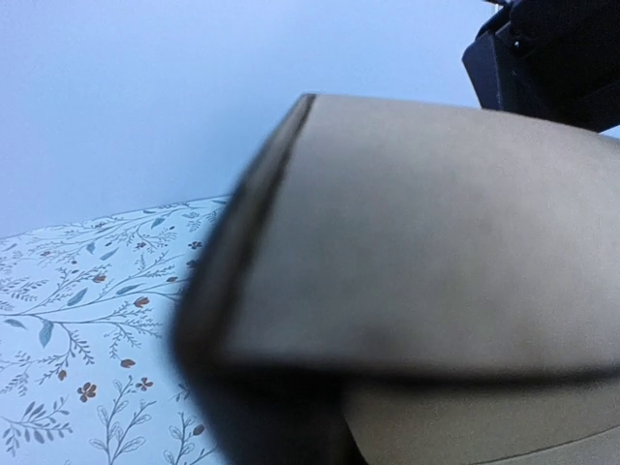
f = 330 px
(1) Give me the depth of the spot at (137, 207). In inches, please.
Solution: 17.9
(2) If I'm looking through this camera, how far away is the spot at (146, 19), in inches?
Solution: 13.7
(3) Pick the farther one: the spot at (363, 46) or the spot at (474, 105).
Solution: spot at (474, 105)
(4) More than 3.9 inches between the camera and the spot at (94, 340)? (yes/no)
Solution: yes
